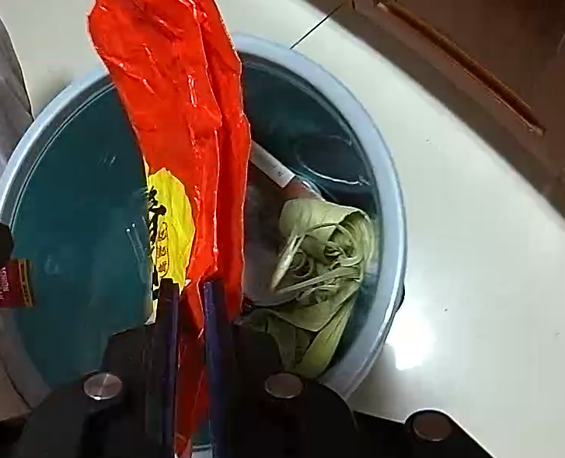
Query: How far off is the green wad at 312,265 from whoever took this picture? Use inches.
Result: Roughly 10.0 inches.
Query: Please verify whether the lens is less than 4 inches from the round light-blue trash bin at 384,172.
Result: No.
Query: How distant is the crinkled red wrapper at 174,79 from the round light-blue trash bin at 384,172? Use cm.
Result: Roughly 10.1 centimetres.
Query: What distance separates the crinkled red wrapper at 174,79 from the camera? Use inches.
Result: Roughly 5.8 inches.
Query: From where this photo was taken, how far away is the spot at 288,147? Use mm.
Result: Roughly 294 millimetres.
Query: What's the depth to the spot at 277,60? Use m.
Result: Roughly 0.230 metres.
